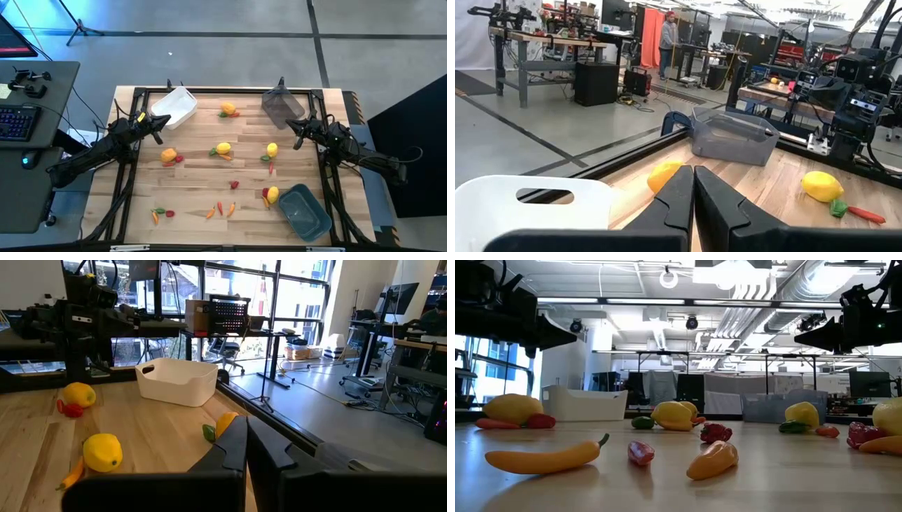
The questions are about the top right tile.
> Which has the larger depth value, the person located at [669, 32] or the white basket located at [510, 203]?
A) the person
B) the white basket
A
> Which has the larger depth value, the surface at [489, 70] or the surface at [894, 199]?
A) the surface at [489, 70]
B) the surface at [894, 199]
A
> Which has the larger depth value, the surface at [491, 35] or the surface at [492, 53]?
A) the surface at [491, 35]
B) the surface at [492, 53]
B
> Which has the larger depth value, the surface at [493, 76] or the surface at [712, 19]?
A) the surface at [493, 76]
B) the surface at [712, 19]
B
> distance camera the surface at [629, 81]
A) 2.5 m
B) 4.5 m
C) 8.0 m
B
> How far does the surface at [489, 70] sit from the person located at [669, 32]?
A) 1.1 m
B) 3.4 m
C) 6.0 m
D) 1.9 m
B
